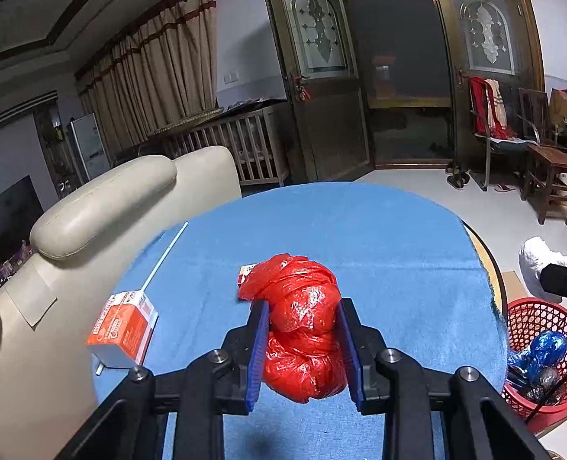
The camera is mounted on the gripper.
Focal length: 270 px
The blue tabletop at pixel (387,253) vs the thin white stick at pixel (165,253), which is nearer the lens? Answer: the blue tabletop
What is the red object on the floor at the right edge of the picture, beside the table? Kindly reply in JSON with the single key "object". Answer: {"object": "red plastic basket"}
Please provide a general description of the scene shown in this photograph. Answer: The photograph shows an indoor living space with a blue-covered table in the foreground, on which several items rest, and a black gripper extending into view from the bottom edge. A cream-coloured sofa stands to the left of the table. In the background there are curtains, a dark door with decorative glass standing open, and wooden chairs.
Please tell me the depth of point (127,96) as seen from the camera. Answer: 294.7cm
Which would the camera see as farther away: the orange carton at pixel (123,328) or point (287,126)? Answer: point (287,126)
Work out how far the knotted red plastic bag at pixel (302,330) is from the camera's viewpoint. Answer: 11.2cm
